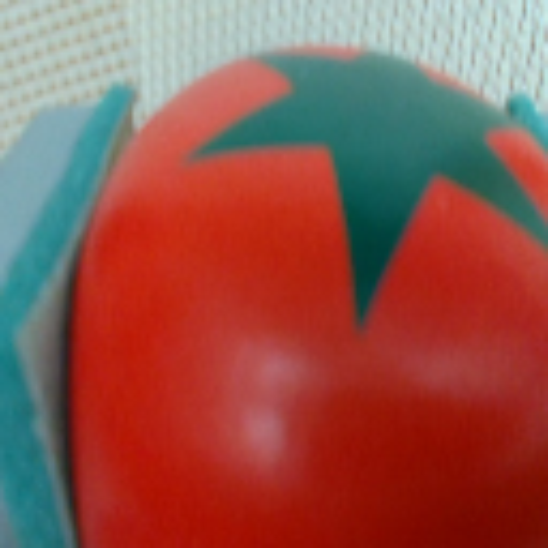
Query: Depth reading at the point at (336, 408)?
A. 4 cm B. 2 cm
Result: A.
Query: How far away does the point at (293, 344) sit from the point where this was shot?
A. 2 cm B. 1 cm C. 3 cm D. 4 cm
Result: D.
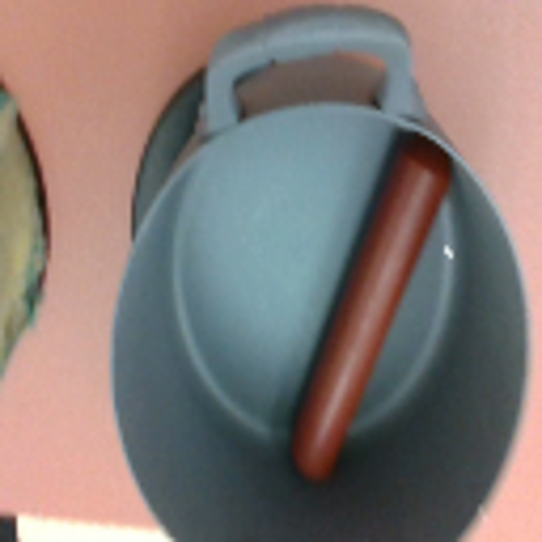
Query: Depth reading at the thin brown sausage near (374, 311)?
A. 37 cm B. 18 cm
Result: B.
Query: How far away does the grey two-handled pot near (256, 383) sit from the point where this was shot?
A. 21 cm B. 5 cm C. 11 cm D. 41 cm
Result: A.
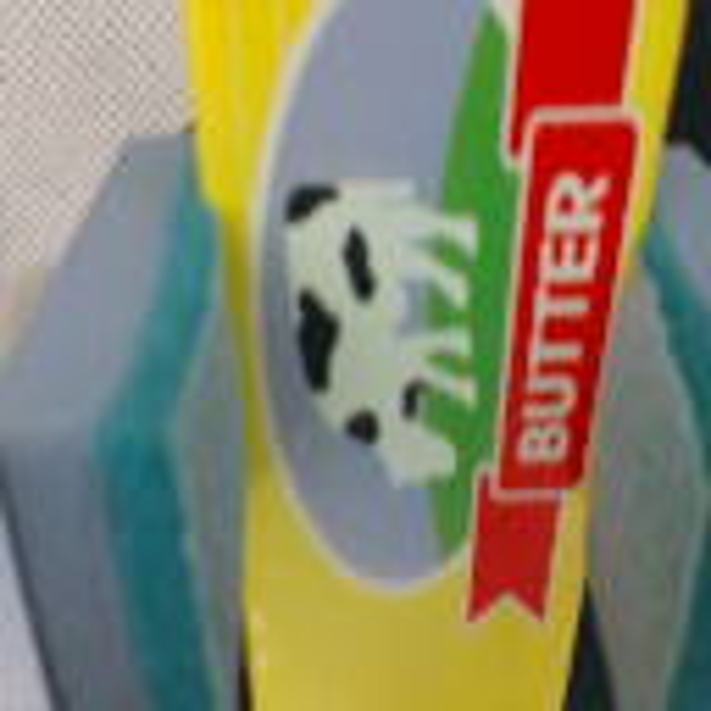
Query: Depth reading at the point at (702, 63)?
A. 27 cm B. 15 cm
Result: B.
Query: How far away does the point at (113, 124) sit from the point where this was shot?
A. 7 cm B. 15 cm
Result: B.
